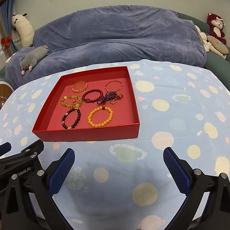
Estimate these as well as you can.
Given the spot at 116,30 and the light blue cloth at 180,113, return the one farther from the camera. The spot at 116,30
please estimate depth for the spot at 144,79 About 36.0 centimetres
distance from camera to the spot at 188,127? About 22.2 centimetres
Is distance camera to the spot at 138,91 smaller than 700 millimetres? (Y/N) Y
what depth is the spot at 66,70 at About 84.7 centimetres
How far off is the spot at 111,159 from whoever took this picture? About 20.0 centimetres
